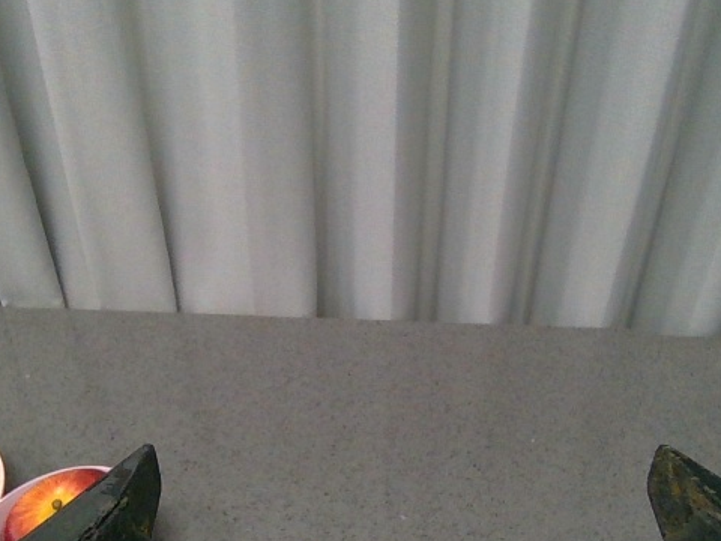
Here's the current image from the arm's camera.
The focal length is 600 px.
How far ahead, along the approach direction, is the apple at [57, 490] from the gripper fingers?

About 0.210 metres.

